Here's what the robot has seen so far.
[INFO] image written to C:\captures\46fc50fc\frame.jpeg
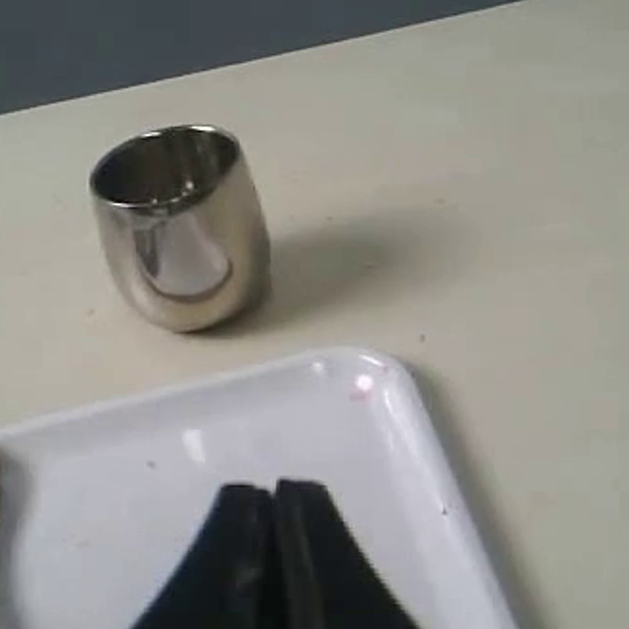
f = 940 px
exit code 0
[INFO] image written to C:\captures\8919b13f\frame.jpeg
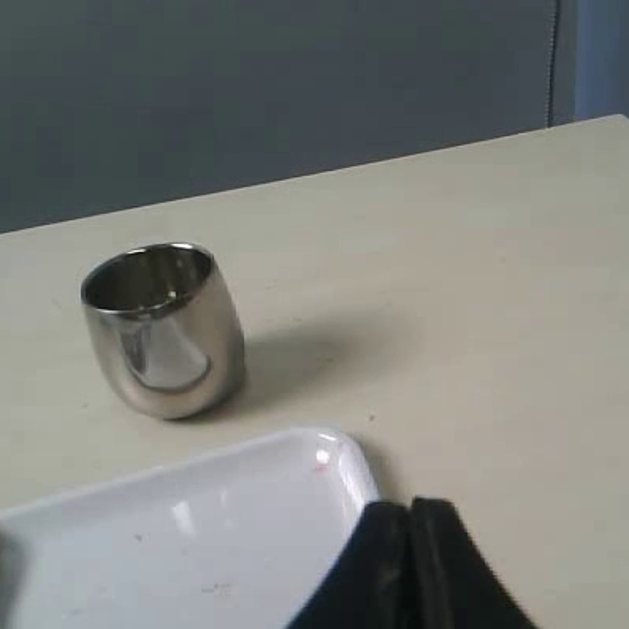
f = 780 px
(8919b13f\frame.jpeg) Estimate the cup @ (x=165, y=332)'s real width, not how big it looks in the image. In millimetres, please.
72 mm wide.

